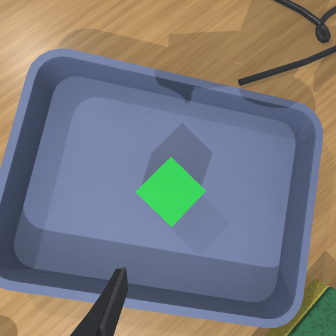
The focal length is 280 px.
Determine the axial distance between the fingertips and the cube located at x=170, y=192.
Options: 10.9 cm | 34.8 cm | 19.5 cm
10.9 cm

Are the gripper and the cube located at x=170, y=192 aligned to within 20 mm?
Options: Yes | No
No

